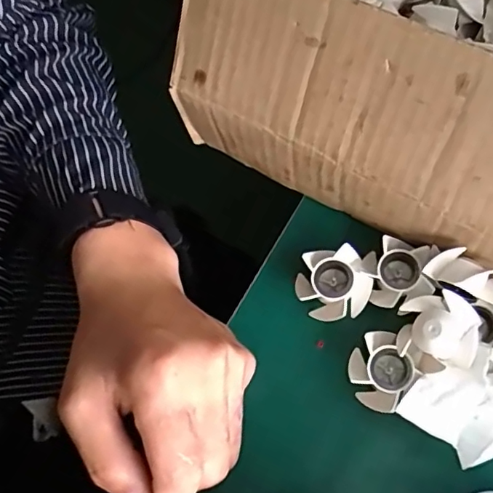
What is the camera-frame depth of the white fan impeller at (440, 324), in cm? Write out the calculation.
Edges: (400, 310), (475, 310)
Real size parallel to the image plane ~ 4.1 cm
Size in the image = 475 - 400 = 75 px
Focal length ~ 530 px
Depth = focal length * real size / size in the image = 530 * 4.1 / 75 = 29.0 cm
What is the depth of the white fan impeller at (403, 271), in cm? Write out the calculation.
Edges: (399, 239), (385, 308)
Real size parallel to the image plane ~ 4.1 cm
Size in the image = sqrt((399 - 385)**2 + (308 - 239)**2) = 70 px
Depth = focal length * real size / size in the image = 530 * 4.1 / 70 = 31.0 cm
